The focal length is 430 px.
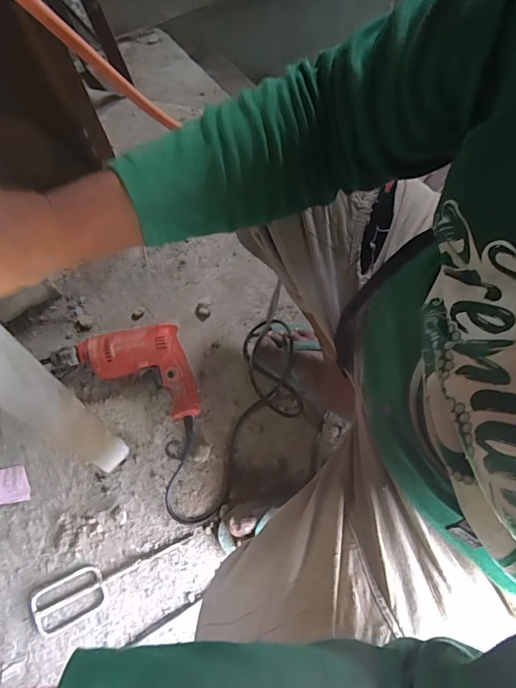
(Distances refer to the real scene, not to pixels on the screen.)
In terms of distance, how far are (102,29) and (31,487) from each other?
1.10m

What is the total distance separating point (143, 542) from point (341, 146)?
0.61 m

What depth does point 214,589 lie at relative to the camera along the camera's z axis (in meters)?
0.32

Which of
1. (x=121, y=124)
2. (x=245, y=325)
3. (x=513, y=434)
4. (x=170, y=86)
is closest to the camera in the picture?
(x=513, y=434)

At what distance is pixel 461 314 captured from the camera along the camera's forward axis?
0.850 feet

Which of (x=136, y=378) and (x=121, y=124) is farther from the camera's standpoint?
(x=121, y=124)

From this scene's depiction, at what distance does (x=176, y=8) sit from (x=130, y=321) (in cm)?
144.9

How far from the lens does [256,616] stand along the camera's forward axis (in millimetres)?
294

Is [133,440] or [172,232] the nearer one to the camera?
[172,232]

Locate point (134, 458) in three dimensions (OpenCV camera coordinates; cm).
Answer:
(-20.1, 18.6, 70.0)

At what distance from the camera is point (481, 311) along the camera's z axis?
0.824 feet

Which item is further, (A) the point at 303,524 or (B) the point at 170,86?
(B) the point at 170,86

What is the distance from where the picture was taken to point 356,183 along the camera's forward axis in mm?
349

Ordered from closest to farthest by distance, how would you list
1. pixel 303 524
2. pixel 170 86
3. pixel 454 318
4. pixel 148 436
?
pixel 454 318 → pixel 303 524 → pixel 148 436 → pixel 170 86

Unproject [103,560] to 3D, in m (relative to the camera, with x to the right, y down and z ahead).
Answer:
(-0.233, 0.326, 0.644)

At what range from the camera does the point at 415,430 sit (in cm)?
31.0

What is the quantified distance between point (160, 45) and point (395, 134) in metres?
1.71

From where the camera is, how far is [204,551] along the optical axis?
0.65m

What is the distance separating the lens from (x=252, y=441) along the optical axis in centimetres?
71.6

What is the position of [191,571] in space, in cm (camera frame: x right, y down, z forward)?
(-9.9, 34.0, 64.1)

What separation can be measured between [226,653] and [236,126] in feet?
1.08

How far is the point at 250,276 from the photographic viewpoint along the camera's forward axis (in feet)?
2.80

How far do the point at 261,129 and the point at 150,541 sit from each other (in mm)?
595
